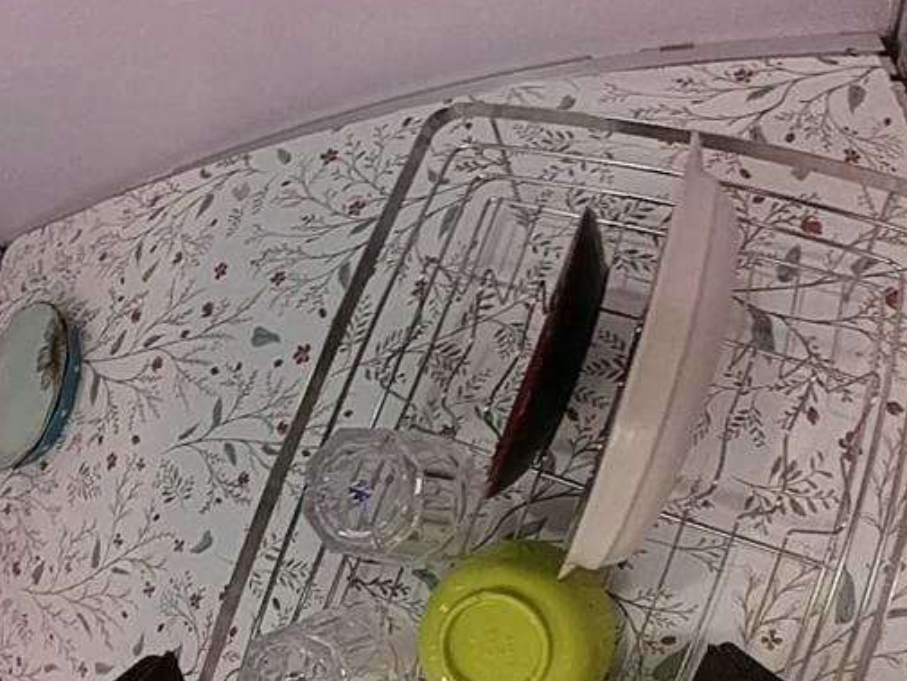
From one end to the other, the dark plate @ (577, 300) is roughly 0.119 meters.
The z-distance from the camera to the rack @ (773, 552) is 0.310 meters.
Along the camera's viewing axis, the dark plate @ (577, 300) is 0.249 meters out.
